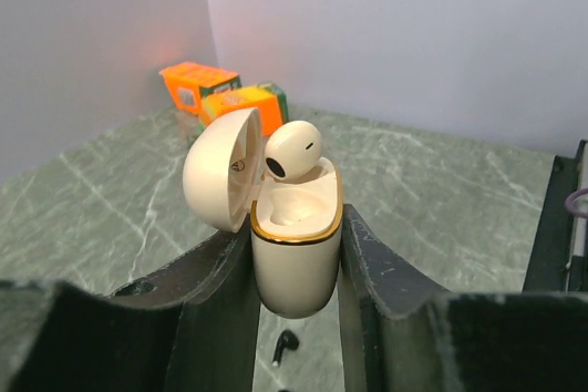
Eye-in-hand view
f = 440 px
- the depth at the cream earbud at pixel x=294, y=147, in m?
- ~0.121 meters.
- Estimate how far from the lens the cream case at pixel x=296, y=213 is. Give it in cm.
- ~11.4 centimeters.
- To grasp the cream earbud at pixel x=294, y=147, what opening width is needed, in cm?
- ~1.8 centimeters.
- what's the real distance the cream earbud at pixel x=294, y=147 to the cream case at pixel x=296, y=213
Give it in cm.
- ~1.9 centimeters.
